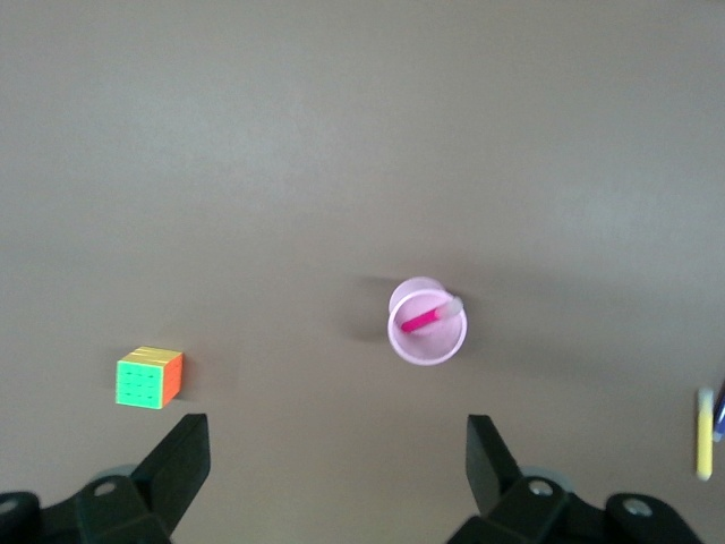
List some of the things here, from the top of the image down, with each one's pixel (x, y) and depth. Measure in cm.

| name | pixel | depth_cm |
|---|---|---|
| pink marker | [450, 309] | 50.0 |
| pink plastic cup | [434, 343] | 56.6 |
| rubik's cube | [147, 376] | 56.8 |
| yellow marker | [705, 394] | 61.3 |

